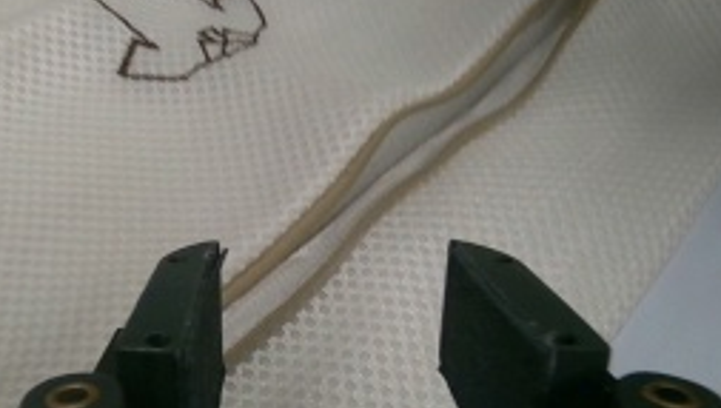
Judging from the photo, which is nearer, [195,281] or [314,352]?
[195,281]

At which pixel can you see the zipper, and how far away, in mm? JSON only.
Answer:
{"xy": [408, 158], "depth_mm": 193}

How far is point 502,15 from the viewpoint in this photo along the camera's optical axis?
231 millimetres

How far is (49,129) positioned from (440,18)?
13.7 centimetres

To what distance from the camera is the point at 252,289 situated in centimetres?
15.9

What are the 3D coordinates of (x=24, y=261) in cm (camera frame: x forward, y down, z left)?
(15.2, 1.5, 8.9)

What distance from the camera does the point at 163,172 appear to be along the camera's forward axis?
176 millimetres

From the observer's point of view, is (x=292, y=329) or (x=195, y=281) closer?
(x=195, y=281)

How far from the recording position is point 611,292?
17.6 cm

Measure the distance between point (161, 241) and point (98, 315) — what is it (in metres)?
0.03

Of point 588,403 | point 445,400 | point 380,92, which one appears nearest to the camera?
point 588,403

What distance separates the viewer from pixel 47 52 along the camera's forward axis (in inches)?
7.61

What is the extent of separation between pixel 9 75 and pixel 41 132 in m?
0.03

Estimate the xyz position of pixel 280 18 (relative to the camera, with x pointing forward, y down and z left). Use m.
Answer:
(0.221, -0.065, 0.029)

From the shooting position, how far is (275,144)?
187 mm

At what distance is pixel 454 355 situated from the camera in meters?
0.10

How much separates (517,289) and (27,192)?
0.14 m

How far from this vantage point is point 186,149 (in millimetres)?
182
